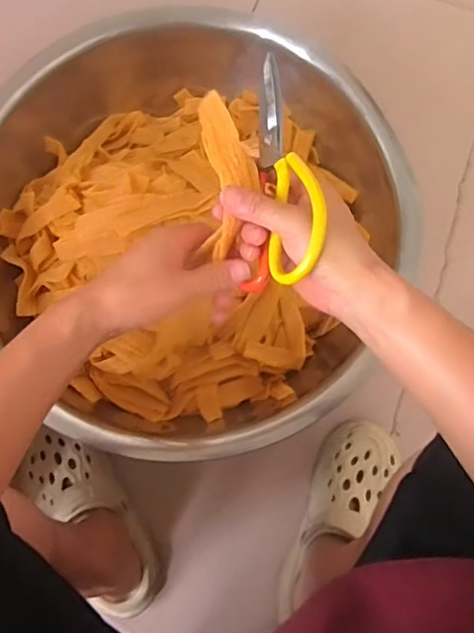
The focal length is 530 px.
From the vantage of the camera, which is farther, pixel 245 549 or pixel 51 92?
pixel 51 92

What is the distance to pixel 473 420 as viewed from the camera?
0.37 meters

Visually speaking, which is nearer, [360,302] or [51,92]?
[360,302]

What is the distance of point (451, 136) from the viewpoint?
88.4cm

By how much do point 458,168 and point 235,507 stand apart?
0.64m

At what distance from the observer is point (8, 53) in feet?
3.11

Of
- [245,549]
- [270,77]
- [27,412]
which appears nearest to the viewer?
[27,412]

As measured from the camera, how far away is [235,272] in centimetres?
42.3

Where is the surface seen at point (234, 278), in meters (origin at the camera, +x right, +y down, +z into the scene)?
(-0.003, -0.032, 0.423)

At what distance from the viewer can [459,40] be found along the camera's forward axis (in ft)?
2.99

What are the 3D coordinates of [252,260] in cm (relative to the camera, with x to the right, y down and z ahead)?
(1.2, -4.5, 41.6)

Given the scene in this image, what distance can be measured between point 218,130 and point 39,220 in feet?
1.34

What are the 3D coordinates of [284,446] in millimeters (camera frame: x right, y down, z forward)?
(67, 186, 817)

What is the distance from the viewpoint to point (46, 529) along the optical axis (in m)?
0.55

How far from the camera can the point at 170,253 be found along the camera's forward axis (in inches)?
15.89

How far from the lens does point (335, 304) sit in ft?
1.32

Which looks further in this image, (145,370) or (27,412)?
(145,370)

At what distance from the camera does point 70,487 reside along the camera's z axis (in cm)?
71.0

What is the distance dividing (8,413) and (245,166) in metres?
0.25

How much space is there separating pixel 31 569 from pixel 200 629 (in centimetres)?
37.6

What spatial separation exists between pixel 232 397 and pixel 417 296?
0.38 m

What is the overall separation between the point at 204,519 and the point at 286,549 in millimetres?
120

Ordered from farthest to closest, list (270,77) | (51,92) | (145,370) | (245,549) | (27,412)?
1. (51,92)
2. (245,549)
3. (145,370)
4. (270,77)
5. (27,412)
